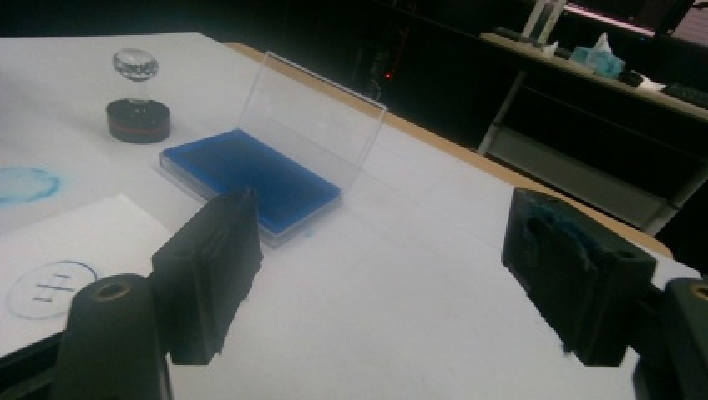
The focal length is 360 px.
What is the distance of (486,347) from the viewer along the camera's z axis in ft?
0.79

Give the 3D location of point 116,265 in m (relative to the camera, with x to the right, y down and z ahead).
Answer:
(-0.146, 0.041, 0.222)

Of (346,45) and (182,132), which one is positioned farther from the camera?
(346,45)

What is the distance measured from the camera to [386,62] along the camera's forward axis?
1997 millimetres

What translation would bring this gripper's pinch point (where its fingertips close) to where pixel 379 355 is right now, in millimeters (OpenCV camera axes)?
(7, 87, 105)

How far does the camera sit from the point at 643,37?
1332 mm

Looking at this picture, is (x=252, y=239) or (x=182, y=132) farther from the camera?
(x=182, y=132)

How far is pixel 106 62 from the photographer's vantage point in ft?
1.48

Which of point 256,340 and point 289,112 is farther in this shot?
point 289,112

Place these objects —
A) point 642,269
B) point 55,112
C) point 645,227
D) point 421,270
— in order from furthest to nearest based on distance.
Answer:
1. point 645,227
2. point 55,112
3. point 421,270
4. point 642,269

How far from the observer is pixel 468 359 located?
0.23 meters

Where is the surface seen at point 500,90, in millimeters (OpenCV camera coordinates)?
(668, -497, 1649)

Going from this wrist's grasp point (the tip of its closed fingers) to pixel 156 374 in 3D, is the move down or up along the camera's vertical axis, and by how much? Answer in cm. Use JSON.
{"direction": "down", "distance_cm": 1.6}

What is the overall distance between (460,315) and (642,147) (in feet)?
5.48

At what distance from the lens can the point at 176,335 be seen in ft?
0.22

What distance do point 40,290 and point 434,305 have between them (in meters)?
0.24

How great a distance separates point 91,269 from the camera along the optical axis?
0.21 m

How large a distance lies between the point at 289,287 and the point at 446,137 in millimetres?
1772

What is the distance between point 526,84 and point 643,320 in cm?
177.4

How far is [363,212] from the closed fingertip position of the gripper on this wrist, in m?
0.22

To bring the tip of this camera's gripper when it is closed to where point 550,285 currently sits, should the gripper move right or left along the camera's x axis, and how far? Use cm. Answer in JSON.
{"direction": "right", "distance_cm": 3.5}

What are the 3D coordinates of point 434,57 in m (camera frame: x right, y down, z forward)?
(0.405, -0.709, 1.802)

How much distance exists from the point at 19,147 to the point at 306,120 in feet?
0.76

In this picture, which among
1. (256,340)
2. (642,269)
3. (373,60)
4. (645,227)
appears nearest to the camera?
(642,269)

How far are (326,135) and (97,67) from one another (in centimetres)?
31.7

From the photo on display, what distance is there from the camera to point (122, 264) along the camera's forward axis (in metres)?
0.22

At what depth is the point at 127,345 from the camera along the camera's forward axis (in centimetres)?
5.1
